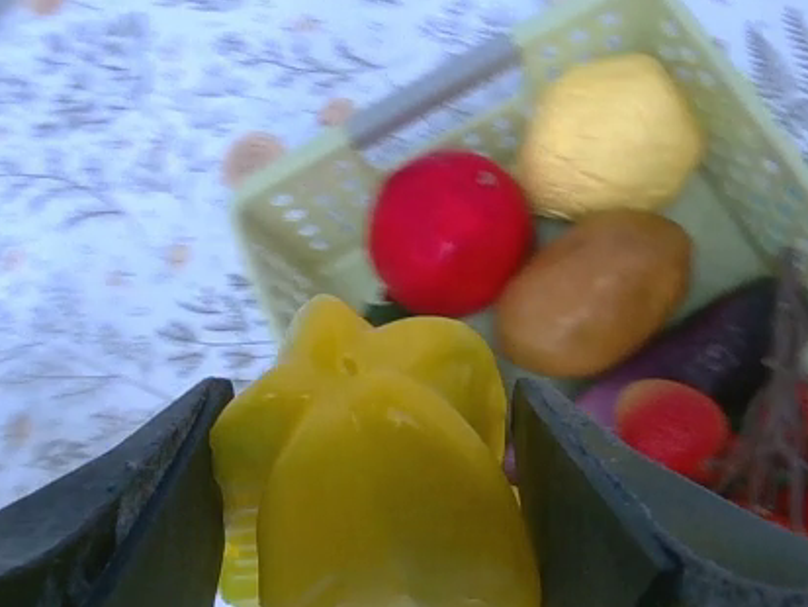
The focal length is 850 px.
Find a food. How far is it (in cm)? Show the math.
Location: (599, 286)
Edges: (520, 367), (668, 219)
Size in pixels = √((668 − 520)² + (367 − 219)²) = 209 px
Actual size ≈ 8.4 cm
Depth = focal length × actual size ÷ size in pixels = 850 × 8.4 ÷ 209 = 34.2 cm
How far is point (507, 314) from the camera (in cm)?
35.0
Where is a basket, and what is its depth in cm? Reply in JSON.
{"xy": [754, 208], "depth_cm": 35.5}
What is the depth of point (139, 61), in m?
0.533
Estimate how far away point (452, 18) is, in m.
0.472
